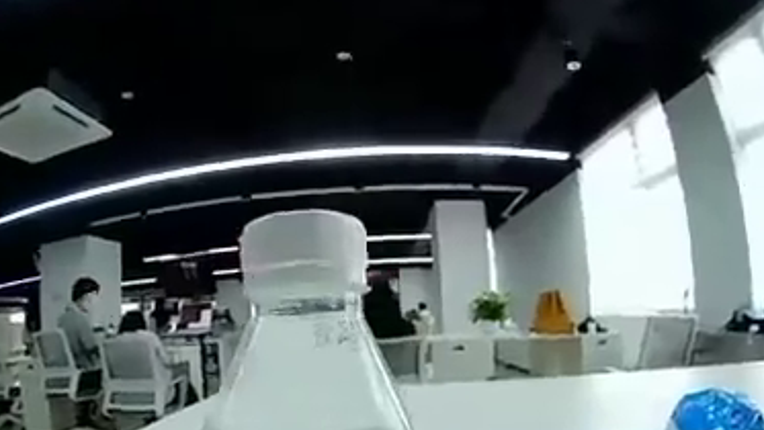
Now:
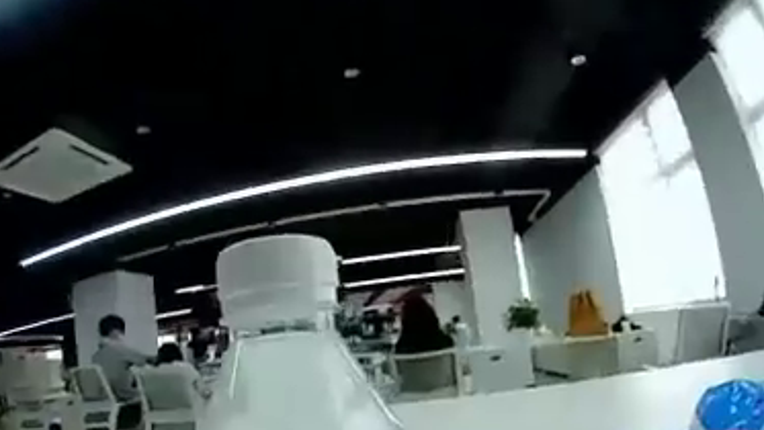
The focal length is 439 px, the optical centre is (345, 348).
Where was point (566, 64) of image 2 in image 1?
[560, 69]
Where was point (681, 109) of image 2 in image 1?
[669, 125]
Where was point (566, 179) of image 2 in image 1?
[545, 179]
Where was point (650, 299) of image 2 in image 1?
[615, 304]
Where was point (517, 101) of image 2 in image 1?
[505, 100]
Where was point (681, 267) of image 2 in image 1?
[651, 275]
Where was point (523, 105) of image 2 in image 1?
[510, 104]
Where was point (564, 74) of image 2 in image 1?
[556, 79]
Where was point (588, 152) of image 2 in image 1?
[571, 156]
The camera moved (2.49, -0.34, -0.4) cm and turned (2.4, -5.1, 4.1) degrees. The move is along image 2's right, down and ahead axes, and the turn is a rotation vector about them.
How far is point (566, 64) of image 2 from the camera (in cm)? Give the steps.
Match in image 1: (560, 69)
Lens distortion: too large to triangulate
Depth ≈ 274.1 cm
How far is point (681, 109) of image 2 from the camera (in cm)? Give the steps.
Match in image 1: (669, 125)
Lens distortion: too large to triangulate
Depth ≈ 237.9 cm
